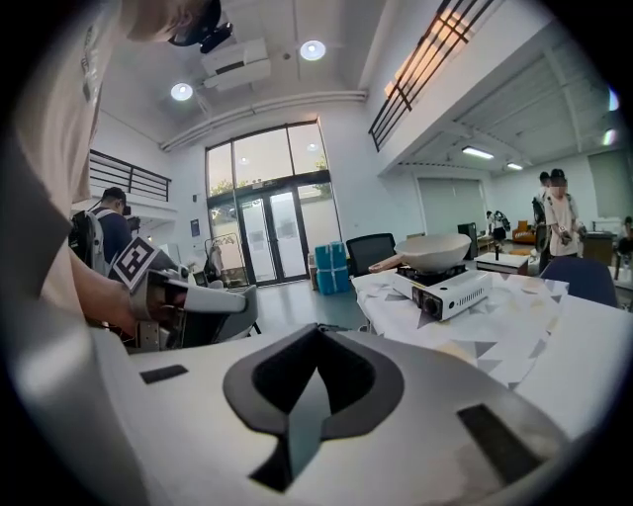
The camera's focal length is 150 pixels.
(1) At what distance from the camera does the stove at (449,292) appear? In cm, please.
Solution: 33.9cm or so.
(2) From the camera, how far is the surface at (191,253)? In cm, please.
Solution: Looks like 358.2cm.
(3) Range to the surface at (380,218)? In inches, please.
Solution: The depth is 143.4in.
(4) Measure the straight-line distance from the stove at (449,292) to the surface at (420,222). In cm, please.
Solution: 423.3cm or so.
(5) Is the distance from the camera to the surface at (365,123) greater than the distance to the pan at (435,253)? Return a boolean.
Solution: True
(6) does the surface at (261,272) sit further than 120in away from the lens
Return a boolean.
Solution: True
